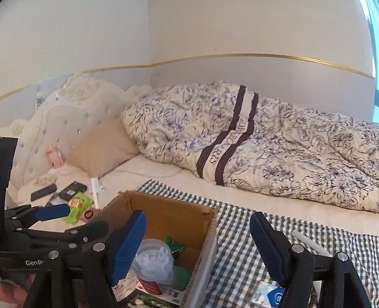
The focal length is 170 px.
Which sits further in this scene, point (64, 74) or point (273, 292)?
point (64, 74)

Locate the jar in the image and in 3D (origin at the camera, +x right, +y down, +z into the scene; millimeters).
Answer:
(154, 262), at (-50, 147, 200)

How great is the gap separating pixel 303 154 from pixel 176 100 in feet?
2.371

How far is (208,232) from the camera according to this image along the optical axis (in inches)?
10.08

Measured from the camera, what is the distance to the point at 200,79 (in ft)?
4.594

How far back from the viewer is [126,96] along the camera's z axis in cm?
139.4

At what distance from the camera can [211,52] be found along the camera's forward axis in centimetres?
126.2

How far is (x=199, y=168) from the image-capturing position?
69.4 centimetres

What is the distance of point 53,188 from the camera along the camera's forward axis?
65.0cm

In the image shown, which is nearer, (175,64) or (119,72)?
(119,72)

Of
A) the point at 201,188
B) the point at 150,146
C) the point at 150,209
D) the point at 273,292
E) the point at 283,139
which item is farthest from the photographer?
the point at 150,146

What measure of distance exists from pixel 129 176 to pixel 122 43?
4.398ft

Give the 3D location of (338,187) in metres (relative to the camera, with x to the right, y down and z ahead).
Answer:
(0.499, 0.102, 0.406)

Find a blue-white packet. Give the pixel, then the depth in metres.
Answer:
[267, 296], 0.214 metres

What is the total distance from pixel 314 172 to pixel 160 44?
1.727 m

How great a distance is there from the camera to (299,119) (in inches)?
29.84

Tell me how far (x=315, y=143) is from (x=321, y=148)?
0.039m

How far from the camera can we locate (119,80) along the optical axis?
1361 mm

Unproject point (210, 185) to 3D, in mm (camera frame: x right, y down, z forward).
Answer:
(79, 120, 646)
